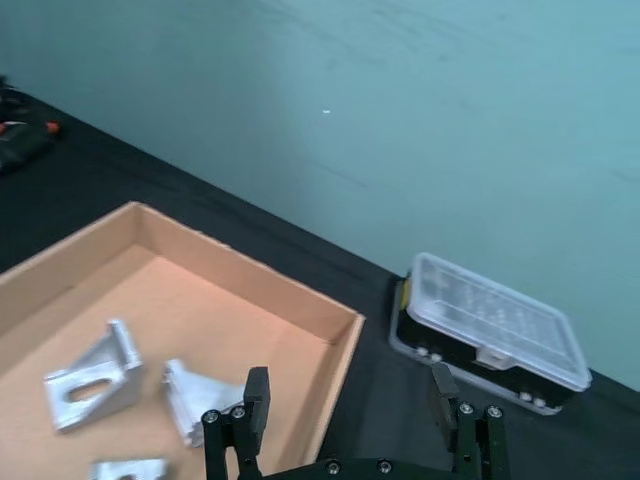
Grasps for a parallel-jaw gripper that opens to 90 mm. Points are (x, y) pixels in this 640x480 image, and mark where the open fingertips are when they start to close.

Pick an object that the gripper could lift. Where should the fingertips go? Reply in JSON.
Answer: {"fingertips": [[95, 324], [118, 446]]}

